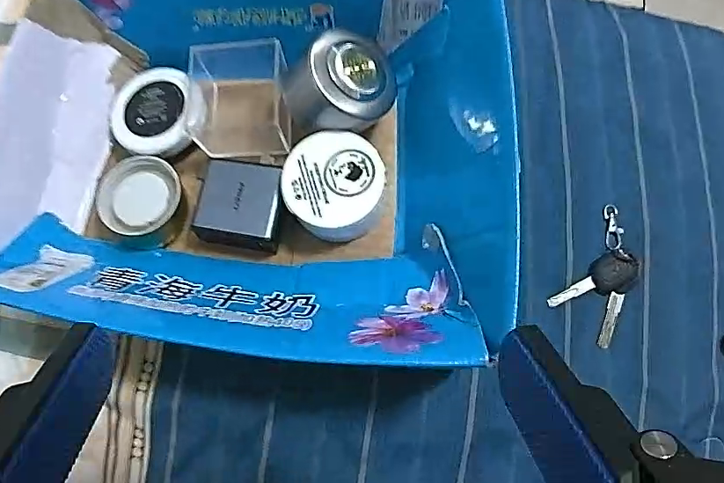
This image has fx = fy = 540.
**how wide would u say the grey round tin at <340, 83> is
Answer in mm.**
73 mm

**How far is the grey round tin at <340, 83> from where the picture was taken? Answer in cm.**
34.2 cm

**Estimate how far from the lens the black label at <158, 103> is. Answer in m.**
0.396 m

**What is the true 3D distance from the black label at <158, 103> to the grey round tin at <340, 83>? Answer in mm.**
143 mm

